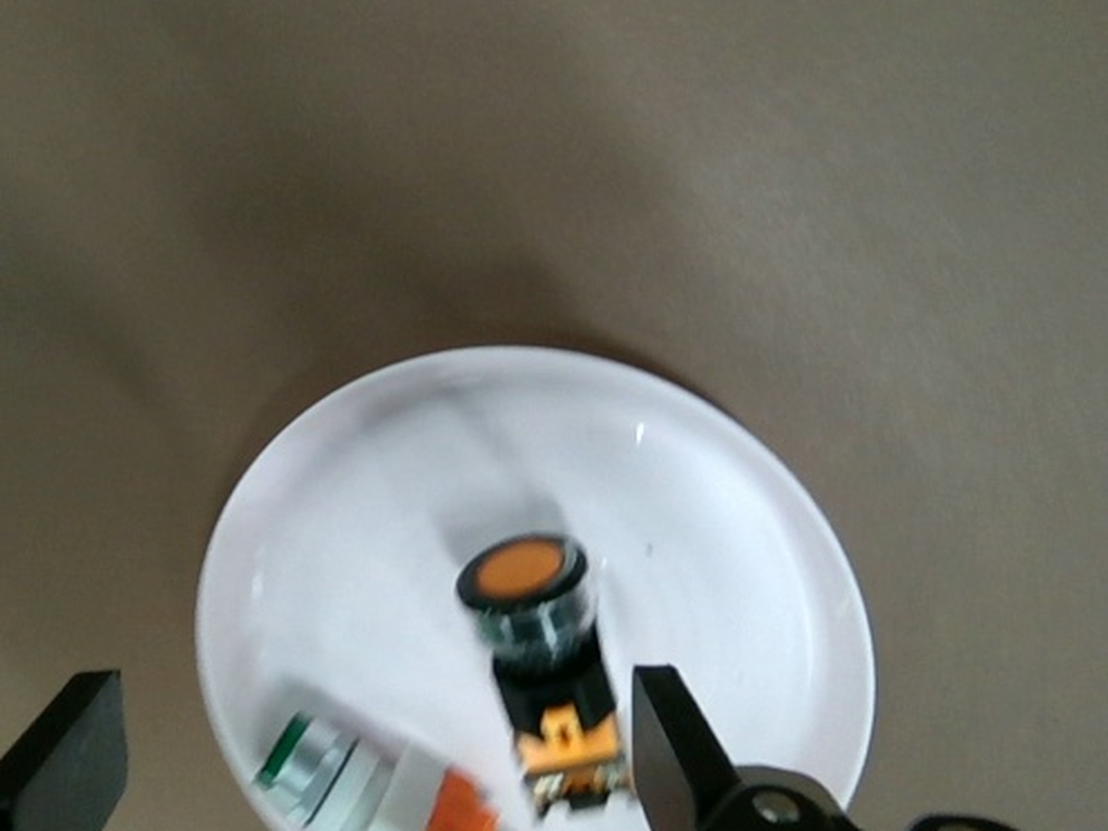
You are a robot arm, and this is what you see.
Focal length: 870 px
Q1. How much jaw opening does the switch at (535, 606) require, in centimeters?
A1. About 2.7 cm across.

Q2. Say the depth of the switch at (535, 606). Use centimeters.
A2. That's 20.5 cm.

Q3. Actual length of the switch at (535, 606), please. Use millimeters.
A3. Around 69 mm long.

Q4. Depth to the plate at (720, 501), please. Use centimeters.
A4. 22.4 cm, roughly.

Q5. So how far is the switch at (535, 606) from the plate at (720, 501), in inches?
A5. Roughly 2.3 in.

